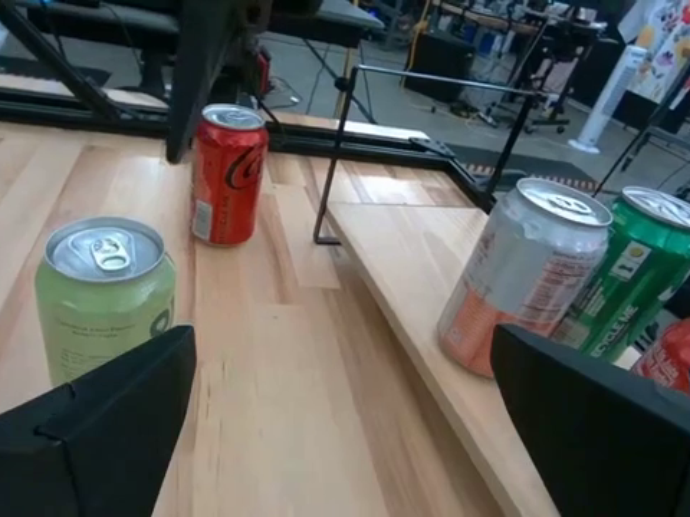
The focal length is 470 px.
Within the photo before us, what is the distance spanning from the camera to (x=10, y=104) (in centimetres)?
56.3

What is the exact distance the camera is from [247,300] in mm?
396

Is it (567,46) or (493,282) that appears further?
(567,46)

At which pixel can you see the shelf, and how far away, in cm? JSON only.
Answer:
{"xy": [426, 310], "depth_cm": 36.8}

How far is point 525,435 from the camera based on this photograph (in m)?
0.096

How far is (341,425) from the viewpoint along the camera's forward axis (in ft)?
1.035

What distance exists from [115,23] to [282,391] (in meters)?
0.910

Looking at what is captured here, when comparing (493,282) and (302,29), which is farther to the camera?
(302,29)

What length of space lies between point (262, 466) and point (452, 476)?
123 mm

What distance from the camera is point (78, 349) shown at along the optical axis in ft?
0.694

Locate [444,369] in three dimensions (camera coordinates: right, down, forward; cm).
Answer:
(6.7, 7.5, 32.0)

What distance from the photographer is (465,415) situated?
29.1 centimetres

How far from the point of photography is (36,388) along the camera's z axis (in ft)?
0.902

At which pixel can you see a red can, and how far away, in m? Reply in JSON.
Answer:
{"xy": [229, 171], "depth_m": 0.398}

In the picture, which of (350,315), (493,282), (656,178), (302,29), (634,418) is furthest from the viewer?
(656,178)

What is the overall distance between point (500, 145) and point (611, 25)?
1533 millimetres

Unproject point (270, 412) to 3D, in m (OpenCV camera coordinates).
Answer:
(-0.050, 0.104, 0.309)

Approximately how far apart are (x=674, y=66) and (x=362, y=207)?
14.452 feet

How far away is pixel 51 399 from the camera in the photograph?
64 millimetres
